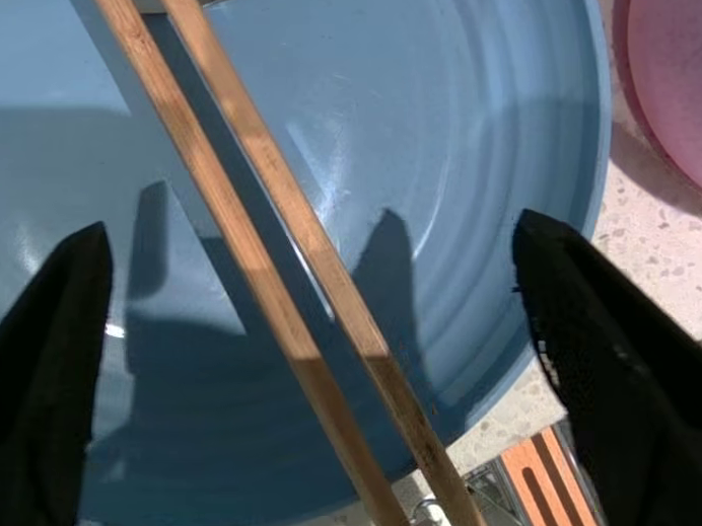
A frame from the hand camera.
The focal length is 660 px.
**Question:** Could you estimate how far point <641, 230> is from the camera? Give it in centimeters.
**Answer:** 21.5 cm

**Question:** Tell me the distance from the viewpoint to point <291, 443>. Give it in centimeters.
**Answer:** 16.6 cm

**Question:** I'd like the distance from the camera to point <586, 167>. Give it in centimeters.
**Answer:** 17.8 cm

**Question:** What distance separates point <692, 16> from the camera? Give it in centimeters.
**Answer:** 16.9 cm

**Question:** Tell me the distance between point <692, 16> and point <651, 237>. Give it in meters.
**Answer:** 0.071 m

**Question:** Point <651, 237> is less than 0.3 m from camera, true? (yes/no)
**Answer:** yes

